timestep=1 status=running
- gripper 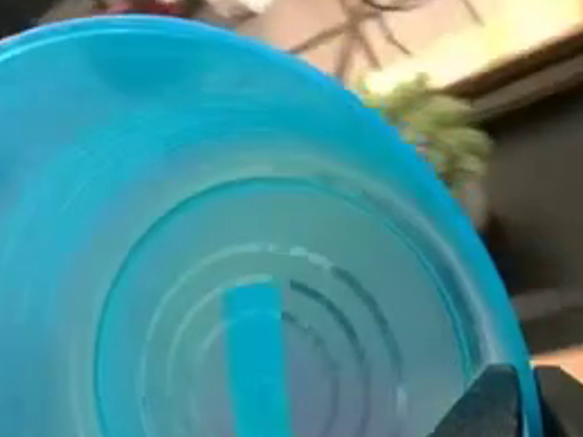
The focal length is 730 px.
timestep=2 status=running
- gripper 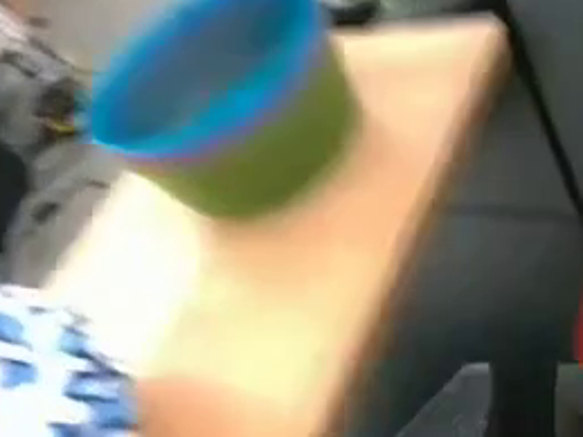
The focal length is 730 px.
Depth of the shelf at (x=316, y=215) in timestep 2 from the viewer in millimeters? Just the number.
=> 336
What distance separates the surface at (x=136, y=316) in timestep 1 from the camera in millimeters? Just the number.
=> 150
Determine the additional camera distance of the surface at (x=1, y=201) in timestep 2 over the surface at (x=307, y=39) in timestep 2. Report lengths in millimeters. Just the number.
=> 2447
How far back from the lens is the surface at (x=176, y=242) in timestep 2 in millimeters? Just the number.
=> 378
